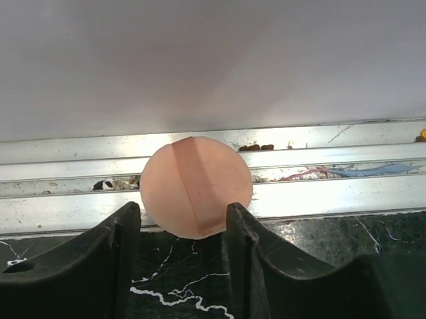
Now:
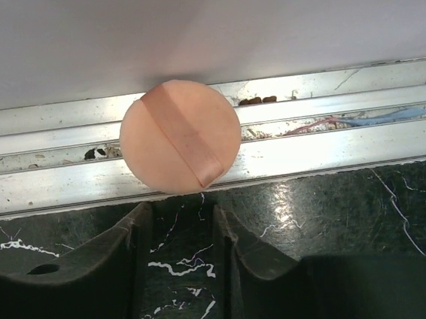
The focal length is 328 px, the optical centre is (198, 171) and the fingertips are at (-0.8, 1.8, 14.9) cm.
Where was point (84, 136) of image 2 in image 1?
[95, 169]
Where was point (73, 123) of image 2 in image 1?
[86, 156]
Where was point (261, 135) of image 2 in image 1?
[256, 180]
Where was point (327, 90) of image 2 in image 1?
[321, 142]
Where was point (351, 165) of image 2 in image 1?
[338, 213]
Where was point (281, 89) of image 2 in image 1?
[279, 139]
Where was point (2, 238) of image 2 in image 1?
[10, 255]
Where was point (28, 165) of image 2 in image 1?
[42, 191]
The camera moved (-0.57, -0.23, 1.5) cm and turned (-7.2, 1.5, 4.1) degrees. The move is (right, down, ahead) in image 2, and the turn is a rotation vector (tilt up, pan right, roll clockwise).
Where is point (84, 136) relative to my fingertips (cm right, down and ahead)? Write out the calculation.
In image 1: (95, 169)
Lens distortion: small
Corrected for the turn = (95, 169) rotated by (7.2, -1.5, -4.1) degrees = (83, 135)
Shift in x = 83 − 84 = -1 px, too small to triangulate
Depth by eye ≈ 17.2 cm
Right of the camera = (x − centre x) × depth ÷ focal length = (84 − 198) × 17.2 ÷ 328 = -6.0 cm
Down from the camera = (y − centre y) × depth ÷ focal length = (136 − 171) × 17.2 ÷ 328 = -1.8 cm
From the fingertips = (right, down, depth) − fingertips = (-6.0, -1.8, 17.2) − (-0.8, 1.8, 14.9) = (-5.2, -3.6, 2.3) cm
If I closed now, would that point be between the fingertips? no
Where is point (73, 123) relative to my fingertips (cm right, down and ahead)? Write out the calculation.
In image 1: (86, 156)
Lens distortion: small
Corrected for the turn = (86, 156) rotated by (7.2, -1.5, -4.1) degrees = (73, 123)
Shift in x = 73 − 73 = 0 px, too small to triangulate
Depth by eye ≈ 19.2 cm
Right of the camera = (x − centre x) × depth ÷ focal length = (73 − 198) × 19.2 ÷ 328 = -7.3 cm
Down from the camera = (y − centre y) × depth ÷ focal length = (123 − 171) × 19.2 ÷ 328 = -2.8 cm
From the fingertips = (right, down, depth) − fingertips = (-7.3, -2.8, 19.2) − (-0.8, 1.8, 14.9) = (-6.5, -4.6, 4.3) cm
If I closed now, would that point be between the fingertips? no
